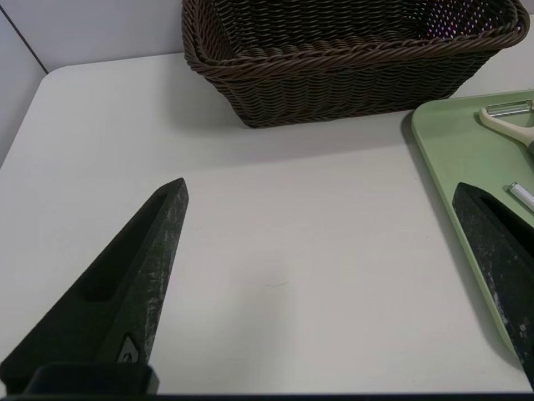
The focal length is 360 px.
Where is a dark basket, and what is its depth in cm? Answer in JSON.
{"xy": [352, 55], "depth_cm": 28.5}
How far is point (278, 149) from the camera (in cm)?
36.5
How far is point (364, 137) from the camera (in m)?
0.369
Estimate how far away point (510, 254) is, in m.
0.090
